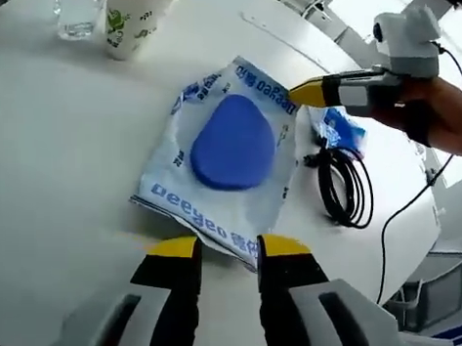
Q: the blue disc broader than 0.03 m
Return a boolean.
A: true
Q: What's the distance from my viewpoint to the blue disc?
A: 0.179 m
